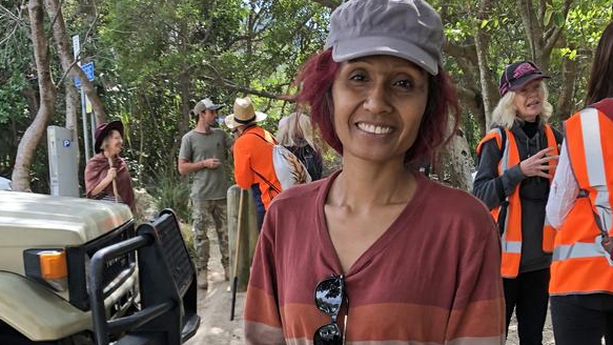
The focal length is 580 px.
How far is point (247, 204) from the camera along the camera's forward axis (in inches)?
228

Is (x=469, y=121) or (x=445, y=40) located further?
(x=469, y=121)

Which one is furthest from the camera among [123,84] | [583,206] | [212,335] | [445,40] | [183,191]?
[123,84]

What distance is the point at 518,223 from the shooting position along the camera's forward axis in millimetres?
3062

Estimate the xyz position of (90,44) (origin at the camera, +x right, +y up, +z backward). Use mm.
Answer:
(-5249, 3111, -14046)

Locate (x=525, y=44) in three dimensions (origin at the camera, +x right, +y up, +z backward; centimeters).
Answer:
(382, 223, -1001)

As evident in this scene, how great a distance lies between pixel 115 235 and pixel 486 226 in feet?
8.36

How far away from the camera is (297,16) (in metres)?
11.1

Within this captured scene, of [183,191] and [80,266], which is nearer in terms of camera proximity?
[80,266]

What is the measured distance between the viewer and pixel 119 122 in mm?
5804

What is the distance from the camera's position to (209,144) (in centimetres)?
656

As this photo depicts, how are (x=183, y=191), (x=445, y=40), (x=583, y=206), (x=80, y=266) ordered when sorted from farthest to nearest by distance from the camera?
(x=183, y=191) → (x=80, y=266) → (x=583, y=206) → (x=445, y=40)

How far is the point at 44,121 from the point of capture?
8.24 metres

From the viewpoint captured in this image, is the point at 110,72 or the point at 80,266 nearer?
the point at 80,266

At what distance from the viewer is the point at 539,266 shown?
10.1 feet

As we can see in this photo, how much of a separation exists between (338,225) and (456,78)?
8.77 metres

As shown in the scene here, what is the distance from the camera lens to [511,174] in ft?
9.97

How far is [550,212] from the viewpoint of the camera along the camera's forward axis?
2.39 m

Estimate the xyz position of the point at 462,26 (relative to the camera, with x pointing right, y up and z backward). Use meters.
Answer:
(1.71, 1.60, -6.31)

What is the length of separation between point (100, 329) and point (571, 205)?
205 cm

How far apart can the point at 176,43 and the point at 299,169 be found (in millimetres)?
7674

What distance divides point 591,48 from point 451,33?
69.4 inches

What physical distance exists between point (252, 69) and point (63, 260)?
887 cm
